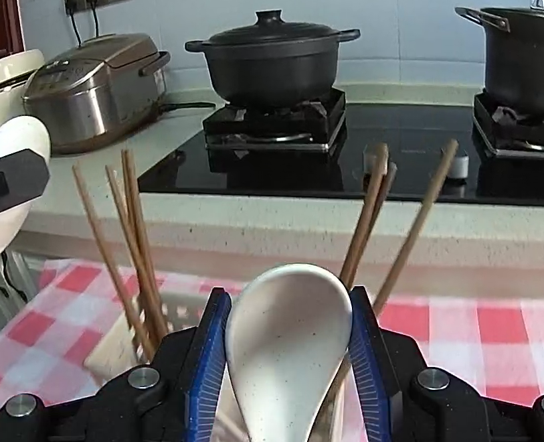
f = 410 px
* **3D distance between the red-and-white checked cloth near (520, 361) and the spot at pixel (458, 389) (inches):** 14.2
* **the metal pot near (536, 59) camera distance (inches):** 18.8
* **the metal pot near (536, 59) → the rice cooker near (98, 86) length (inches):** 30.3
* **farther-by the black casserole near (272, 59) vs the spot at pixel (530, 233) (inches):** 8.2
